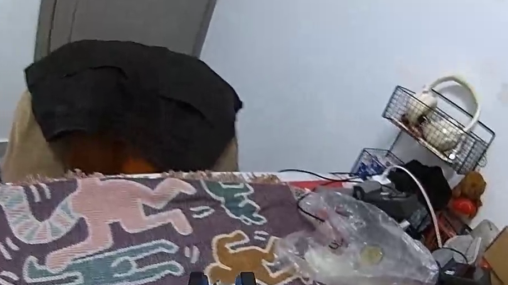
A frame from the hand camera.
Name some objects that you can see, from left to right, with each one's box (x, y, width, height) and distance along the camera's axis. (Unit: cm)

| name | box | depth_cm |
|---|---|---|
| black jacket | [25, 41, 217, 130] | 70.8 |
| wire basket | [383, 86, 112, 88] | 68.5 |

